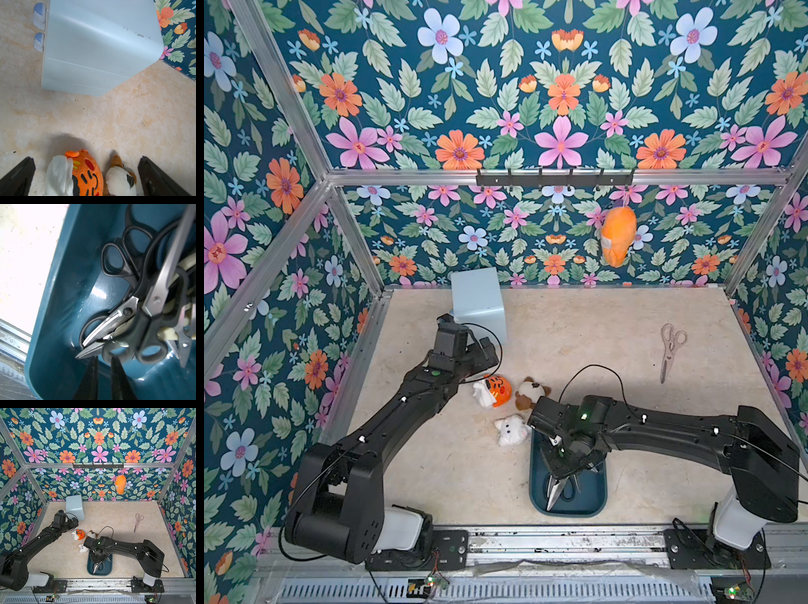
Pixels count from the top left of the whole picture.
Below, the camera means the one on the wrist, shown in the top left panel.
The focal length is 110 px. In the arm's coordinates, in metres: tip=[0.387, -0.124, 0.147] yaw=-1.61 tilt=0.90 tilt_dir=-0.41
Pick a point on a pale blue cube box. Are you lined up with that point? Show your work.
Pale blue cube box: pixel (97, 48)
Where the gripper would land if it went straight down: (59, 151)
Error right in the image ≈ 0.003 m
Error up in the image ≈ 0.102 m
Image right, in the arm's axes = (cos(yaw), sin(yaw)) = (cos(-1.61), sin(-1.61)) = (-0.039, -0.999)
Image up, in the arm's axes = (-sin(yaw), cos(yaw)) = (0.999, -0.039)
Move = error right * image right + error up * image up = 0.003 * (-0.039, -0.999) + 0.102 * (0.999, -0.039) = (0.102, -0.007) m
New position = tip + move = (0.387, -0.124) + (0.102, -0.007) = (0.489, -0.131) m
Length of the move = sqrt(0.102^2 + (-0.007)^2) = 0.102 m
Lined up (within 0.02 m)? 0.102 >= 0.02, so no
